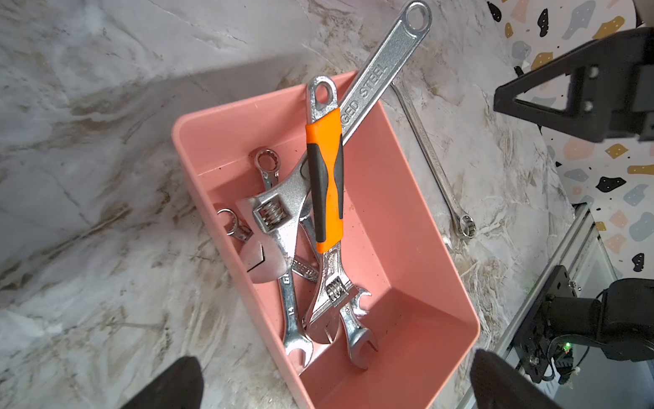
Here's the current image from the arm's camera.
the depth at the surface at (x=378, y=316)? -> 11.3 in
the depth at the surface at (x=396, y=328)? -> 11.4 in
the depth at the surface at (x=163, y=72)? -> 9.1 in
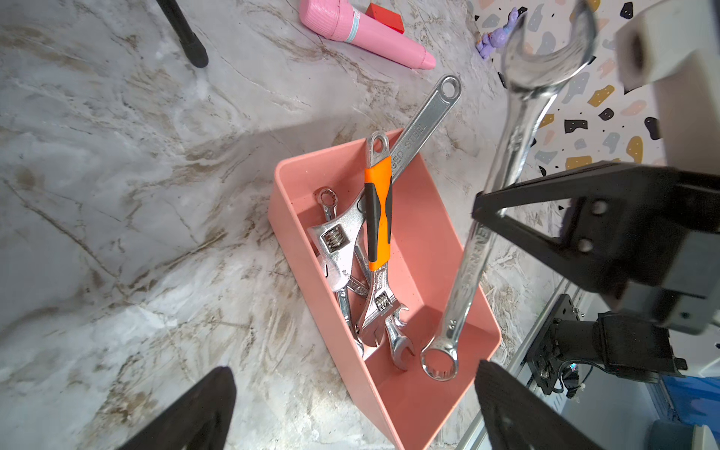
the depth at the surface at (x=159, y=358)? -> 7.4 in
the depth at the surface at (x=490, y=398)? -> 3.3 in
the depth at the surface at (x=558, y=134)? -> 23.3 in
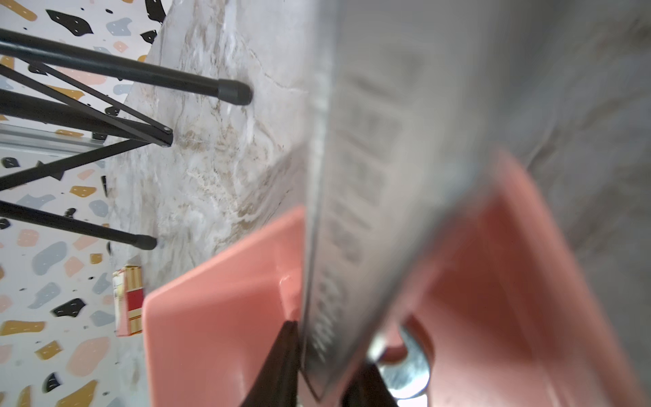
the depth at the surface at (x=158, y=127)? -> 10.5 in
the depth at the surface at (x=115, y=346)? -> 18.6 in
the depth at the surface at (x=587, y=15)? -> 3.3 in
